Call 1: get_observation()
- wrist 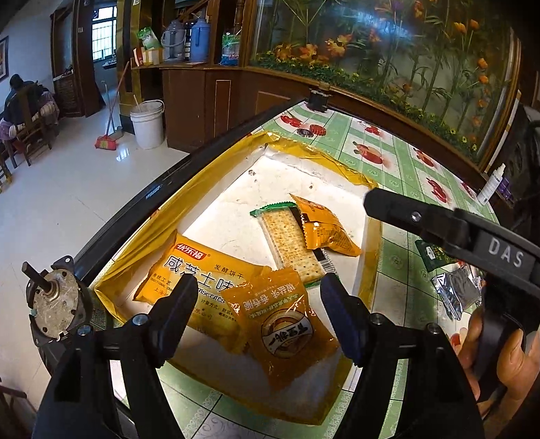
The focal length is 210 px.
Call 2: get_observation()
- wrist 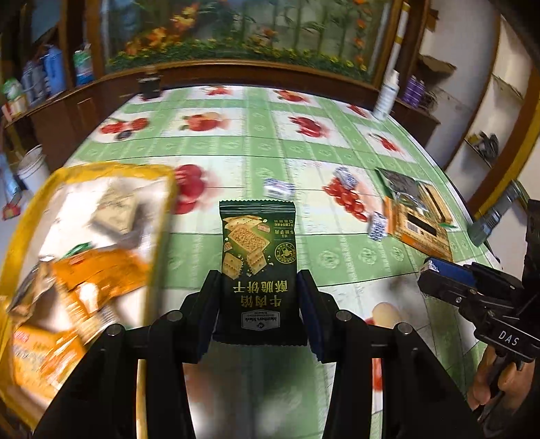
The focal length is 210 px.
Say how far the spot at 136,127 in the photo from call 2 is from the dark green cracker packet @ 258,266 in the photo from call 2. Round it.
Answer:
38 cm
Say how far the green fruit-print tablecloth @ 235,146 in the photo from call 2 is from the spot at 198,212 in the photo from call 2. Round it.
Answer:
14 cm
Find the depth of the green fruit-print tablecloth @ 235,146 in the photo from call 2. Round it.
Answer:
31 cm
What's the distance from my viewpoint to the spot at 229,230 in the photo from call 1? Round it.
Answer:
22 cm
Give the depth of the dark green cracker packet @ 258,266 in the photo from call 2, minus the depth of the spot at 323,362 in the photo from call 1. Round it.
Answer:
-2 cm
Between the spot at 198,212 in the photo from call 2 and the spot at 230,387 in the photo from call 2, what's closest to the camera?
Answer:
The spot at 230,387 in the photo from call 2
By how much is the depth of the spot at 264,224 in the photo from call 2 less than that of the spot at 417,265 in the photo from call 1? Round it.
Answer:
10 cm
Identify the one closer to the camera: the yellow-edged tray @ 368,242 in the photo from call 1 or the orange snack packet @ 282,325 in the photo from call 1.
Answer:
The orange snack packet
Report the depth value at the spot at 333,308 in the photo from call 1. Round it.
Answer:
9 cm
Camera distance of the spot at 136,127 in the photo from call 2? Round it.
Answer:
32 cm
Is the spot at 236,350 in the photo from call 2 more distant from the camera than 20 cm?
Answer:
No
